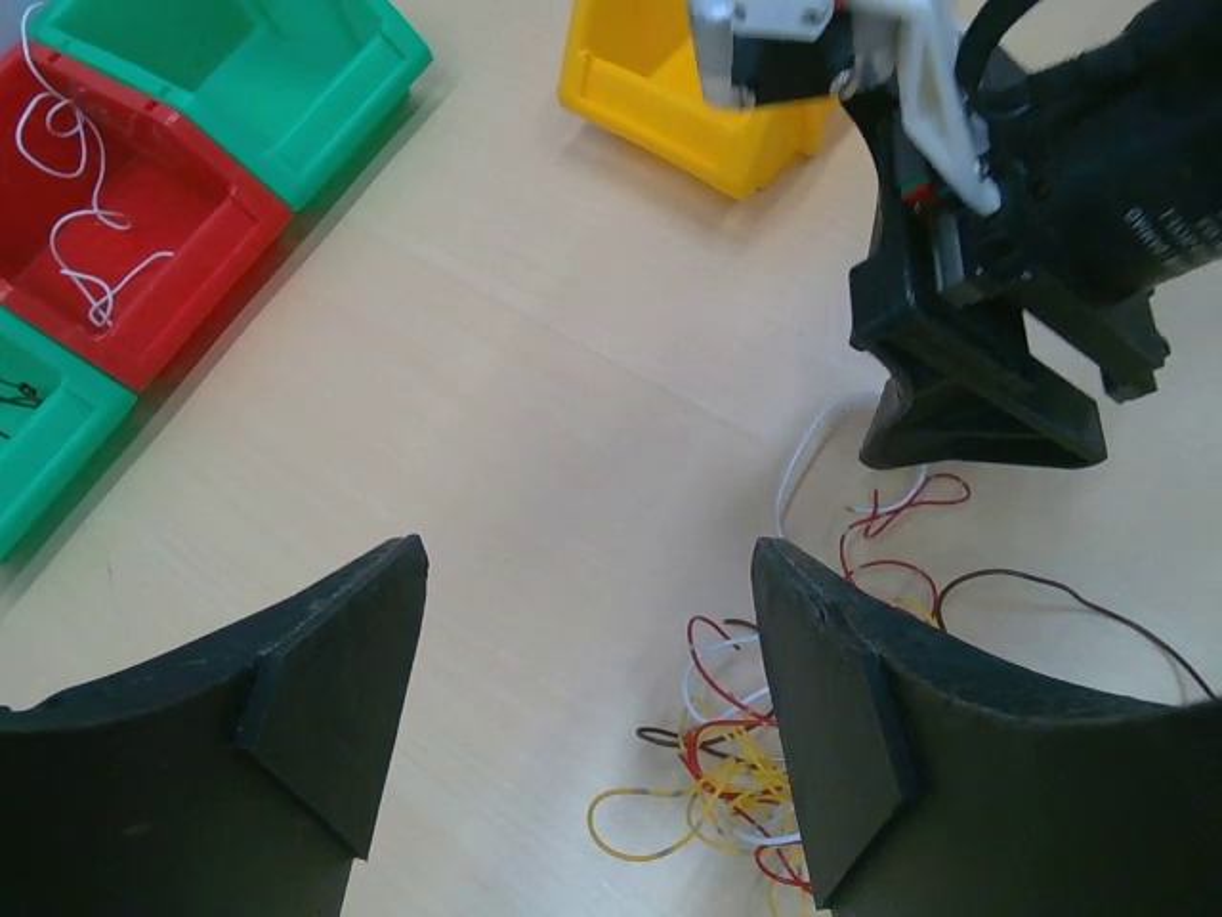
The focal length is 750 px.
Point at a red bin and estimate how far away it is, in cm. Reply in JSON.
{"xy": [184, 195], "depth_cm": 44.0}
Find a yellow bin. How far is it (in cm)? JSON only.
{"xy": [631, 77], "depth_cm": 35.3}
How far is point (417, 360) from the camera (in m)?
0.372
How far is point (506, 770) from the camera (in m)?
0.291
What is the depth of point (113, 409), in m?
0.359
